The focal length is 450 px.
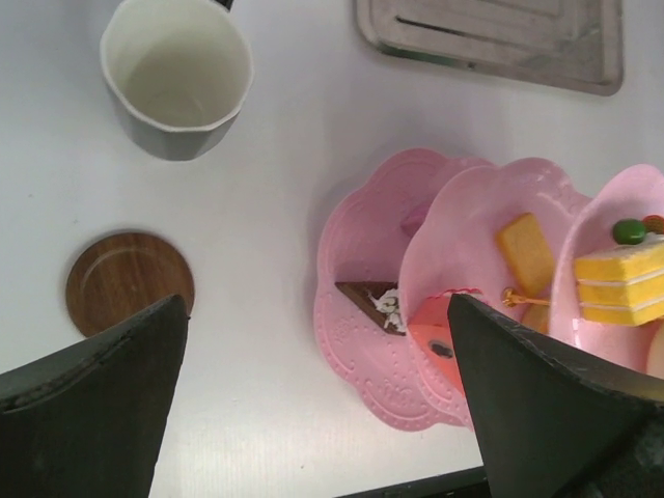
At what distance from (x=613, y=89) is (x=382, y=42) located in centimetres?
31.2

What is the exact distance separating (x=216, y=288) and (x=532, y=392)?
29.9cm

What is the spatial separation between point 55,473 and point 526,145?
0.509m

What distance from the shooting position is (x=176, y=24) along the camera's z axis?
0.889 feet

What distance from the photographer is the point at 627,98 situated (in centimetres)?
55.1

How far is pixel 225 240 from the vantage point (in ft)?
1.192

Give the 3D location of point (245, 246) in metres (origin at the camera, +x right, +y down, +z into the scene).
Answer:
(-0.072, -0.002, 0.369)

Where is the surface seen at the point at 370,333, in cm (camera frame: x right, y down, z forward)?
(3.5, 7.6, 40.2)

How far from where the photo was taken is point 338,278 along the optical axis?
0.389 metres

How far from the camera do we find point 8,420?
6.4 cm

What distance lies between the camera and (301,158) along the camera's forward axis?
391mm

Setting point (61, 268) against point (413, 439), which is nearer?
point (61, 268)

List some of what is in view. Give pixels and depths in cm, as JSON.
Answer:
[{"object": "pink stand", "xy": [352, 239], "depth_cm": 39.2}, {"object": "black mug", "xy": [165, 143], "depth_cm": 27.6}, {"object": "chocolate wedge", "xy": [372, 303], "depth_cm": 38.6}, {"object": "yellow layer cake", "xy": [647, 274], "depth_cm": 20.6}]

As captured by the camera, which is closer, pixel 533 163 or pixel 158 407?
pixel 158 407

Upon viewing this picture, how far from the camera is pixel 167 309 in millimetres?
129

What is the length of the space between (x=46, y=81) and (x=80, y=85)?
0.022 m

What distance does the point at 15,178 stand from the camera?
1.018ft

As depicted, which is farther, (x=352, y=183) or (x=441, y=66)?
(x=441, y=66)
